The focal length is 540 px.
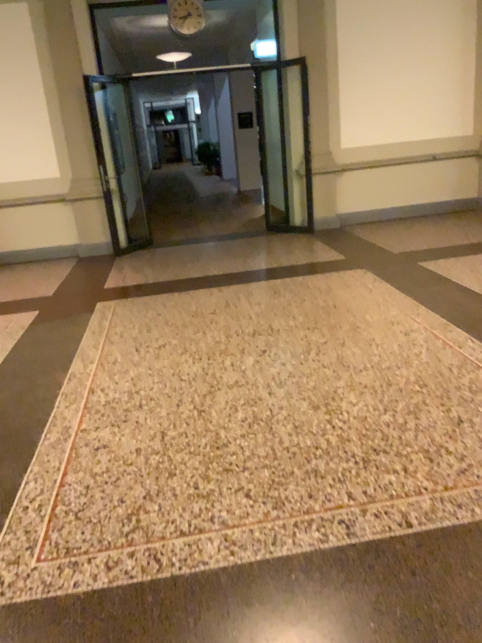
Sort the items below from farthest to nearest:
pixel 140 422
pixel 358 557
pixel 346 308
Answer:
pixel 346 308
pixel 140 422
pixel 358 557

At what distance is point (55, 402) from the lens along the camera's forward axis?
10.8ft

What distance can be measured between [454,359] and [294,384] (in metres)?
1.02

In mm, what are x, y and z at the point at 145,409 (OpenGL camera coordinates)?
(-537, -541, -3062)

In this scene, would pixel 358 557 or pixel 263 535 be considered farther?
pixel 263 535

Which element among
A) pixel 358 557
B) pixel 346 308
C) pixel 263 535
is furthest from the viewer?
pixel 346 308

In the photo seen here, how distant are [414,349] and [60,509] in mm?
2354

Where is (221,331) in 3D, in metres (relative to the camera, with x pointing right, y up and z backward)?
(-0.15, -0.13, -4.13)

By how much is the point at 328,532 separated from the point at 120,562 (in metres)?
0.77

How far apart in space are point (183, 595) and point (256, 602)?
0.25m

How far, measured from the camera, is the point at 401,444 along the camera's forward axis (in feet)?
8.16

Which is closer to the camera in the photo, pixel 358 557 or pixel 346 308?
pixel 358 557

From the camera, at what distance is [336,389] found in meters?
3.08

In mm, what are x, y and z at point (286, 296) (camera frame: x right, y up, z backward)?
(414, 161, -4809)

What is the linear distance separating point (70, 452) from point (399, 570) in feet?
5.45

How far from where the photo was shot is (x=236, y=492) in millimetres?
2275

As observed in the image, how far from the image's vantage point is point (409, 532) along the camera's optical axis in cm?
196

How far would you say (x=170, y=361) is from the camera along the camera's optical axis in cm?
368

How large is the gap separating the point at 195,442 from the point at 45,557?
88 cm

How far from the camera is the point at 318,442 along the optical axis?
8.44ft

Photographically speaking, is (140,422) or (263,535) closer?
(263,535)

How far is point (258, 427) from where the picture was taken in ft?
9.04

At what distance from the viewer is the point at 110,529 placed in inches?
83.6
